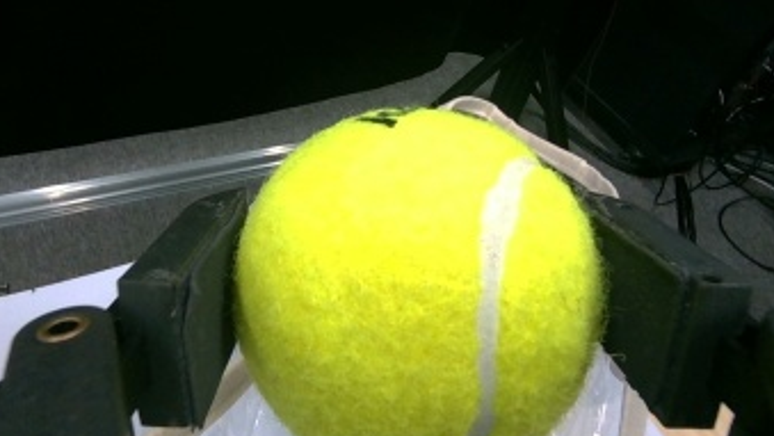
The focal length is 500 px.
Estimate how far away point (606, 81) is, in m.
1.51
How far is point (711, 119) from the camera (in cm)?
147.8
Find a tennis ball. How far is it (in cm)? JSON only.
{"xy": [418, 302], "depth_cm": 6.7}
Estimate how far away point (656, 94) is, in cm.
139.9
